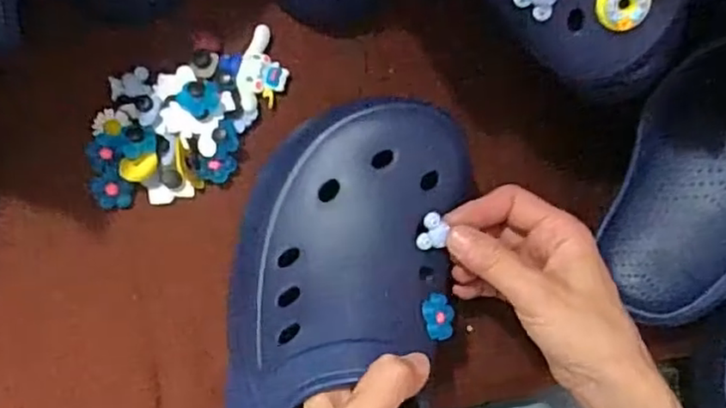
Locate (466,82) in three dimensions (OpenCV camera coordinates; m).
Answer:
(0.073, -0.082, 0.460)

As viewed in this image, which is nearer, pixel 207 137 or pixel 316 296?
pixel 316 296

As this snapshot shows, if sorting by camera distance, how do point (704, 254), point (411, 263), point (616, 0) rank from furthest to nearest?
point (704, 254), point (411, 263), point (616, 0)

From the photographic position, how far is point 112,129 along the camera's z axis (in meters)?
0.418

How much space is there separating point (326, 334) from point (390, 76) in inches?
7.98

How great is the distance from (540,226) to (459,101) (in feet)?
0.455

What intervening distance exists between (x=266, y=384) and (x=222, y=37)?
235 mm

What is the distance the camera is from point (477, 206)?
35.6cm

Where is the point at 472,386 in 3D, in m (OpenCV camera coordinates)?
(0.092, 0.155, 0.532)

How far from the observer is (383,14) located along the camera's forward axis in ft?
1.460

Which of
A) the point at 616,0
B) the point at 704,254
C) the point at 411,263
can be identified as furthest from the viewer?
the point at 704,254

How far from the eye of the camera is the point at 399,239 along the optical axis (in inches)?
13.72

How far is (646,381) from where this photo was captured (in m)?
0.311

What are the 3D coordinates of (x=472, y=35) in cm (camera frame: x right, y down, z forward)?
(7.5, -11.2, 45.2)

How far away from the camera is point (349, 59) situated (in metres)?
0.456

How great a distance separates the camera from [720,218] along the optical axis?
15.63 inches

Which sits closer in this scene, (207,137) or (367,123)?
(367,123)

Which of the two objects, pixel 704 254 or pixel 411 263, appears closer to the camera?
pixel 411 263

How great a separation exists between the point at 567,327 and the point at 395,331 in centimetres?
8.6

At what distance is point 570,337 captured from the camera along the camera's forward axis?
31.8 centimetres

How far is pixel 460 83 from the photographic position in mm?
461

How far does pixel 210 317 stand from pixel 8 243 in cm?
12.7

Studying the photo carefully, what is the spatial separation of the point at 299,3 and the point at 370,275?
0.198 metres
